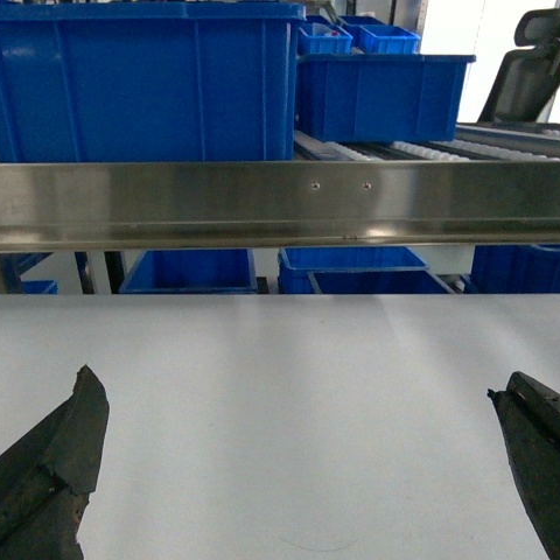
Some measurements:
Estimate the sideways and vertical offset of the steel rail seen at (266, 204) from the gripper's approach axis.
Move 8 millimeters left and 116 millimeters down.

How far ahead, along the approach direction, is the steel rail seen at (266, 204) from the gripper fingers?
Still 428 millimeters.

